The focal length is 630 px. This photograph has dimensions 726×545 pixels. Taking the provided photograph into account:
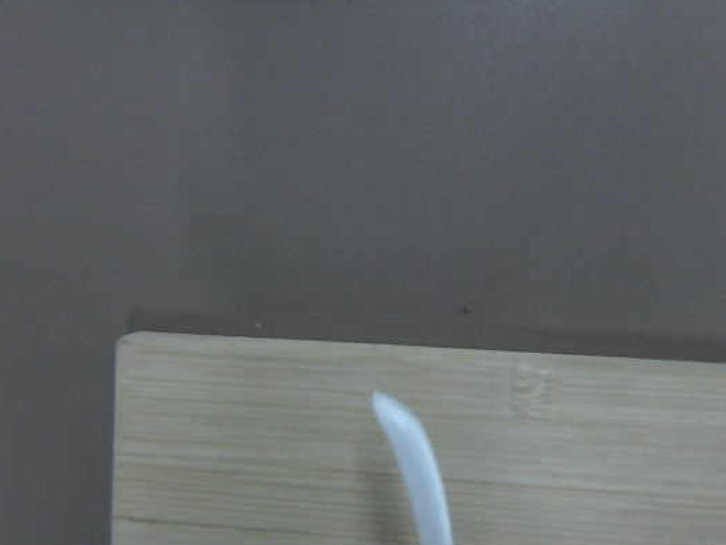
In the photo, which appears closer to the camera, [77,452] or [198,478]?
[198,478]

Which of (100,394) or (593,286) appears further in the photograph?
(100,394)

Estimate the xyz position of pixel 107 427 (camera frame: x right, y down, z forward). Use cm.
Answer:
(-9.7, 5.9, 24.6)

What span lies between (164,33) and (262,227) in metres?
0.081

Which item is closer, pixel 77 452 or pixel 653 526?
pixel 653 526

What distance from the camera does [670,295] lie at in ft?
0.717

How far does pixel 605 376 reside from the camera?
0.207 metres

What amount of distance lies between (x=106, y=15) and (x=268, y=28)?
6.2cm

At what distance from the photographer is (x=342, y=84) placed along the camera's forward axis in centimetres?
23.0

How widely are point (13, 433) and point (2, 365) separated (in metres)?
0.026

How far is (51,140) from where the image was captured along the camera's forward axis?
0.802ft

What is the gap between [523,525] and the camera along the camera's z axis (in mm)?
211

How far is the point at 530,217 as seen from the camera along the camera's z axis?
224mm

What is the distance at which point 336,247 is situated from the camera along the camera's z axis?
23.3 centimetres

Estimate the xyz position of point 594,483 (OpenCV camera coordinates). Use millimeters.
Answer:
(77, 70, 208)

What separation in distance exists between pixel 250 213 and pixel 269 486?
0.097 meters

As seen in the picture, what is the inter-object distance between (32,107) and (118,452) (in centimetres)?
13.3

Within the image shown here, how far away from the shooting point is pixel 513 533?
0.211 m

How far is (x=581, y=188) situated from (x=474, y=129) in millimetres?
43

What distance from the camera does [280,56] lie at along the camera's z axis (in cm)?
23.2

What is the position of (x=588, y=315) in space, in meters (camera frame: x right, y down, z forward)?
(0.080, 0.015, 0.222)
